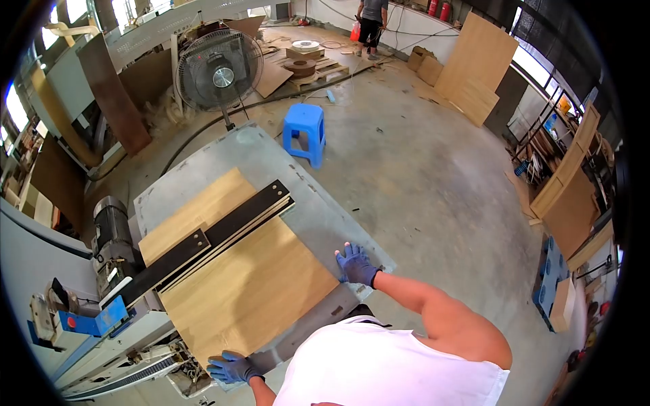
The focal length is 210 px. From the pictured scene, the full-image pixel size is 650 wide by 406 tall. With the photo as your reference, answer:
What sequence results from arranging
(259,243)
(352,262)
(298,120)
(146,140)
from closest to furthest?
1. (352,262)
2. (259,243)
3. (298,120)
4. (146,140)

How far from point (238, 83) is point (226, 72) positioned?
50.96 inches

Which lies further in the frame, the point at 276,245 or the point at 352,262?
the point at 276,245

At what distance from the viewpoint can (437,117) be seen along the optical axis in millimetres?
2262

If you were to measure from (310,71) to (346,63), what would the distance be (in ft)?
2.512

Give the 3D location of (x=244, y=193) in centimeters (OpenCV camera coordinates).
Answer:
(-26.1, -1.6, 79.4)

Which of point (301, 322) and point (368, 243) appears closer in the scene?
point (301, 322)

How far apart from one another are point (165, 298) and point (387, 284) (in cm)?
75.7

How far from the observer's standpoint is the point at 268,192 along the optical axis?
28.62 inches

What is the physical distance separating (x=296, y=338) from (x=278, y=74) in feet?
8.133

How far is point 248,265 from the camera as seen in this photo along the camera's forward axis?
25.96 inches

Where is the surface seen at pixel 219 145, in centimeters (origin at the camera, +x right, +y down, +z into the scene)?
(-44.2, -25.4, 92.2)

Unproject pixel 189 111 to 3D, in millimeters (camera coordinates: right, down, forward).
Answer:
(-1435, -1020, 2006)

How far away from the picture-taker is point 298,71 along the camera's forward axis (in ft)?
6.851

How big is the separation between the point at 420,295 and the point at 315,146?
1.397 meters

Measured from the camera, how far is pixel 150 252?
63.8 centimetres

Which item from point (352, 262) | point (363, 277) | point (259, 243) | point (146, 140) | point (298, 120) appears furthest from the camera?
point (146, 140)

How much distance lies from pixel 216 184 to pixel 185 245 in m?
0.313

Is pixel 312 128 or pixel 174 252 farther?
pixel 312 128

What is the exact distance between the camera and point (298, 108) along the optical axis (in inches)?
59.75

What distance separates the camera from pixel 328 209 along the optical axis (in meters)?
0.780

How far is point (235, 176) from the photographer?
84.0 centimetres

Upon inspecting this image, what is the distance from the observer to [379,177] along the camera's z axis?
1841 mm
